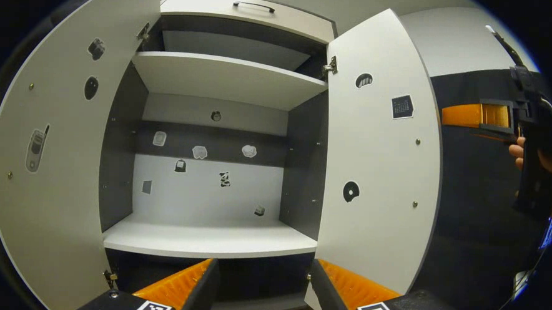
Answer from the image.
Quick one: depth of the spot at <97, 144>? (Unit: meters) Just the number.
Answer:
0.235
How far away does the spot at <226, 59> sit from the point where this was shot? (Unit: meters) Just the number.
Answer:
0.390
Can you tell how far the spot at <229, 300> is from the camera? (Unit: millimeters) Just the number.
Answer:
342
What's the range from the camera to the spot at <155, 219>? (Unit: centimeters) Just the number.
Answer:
45.5
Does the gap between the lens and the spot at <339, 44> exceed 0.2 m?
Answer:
Yes.
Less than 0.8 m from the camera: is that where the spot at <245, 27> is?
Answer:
Yes.
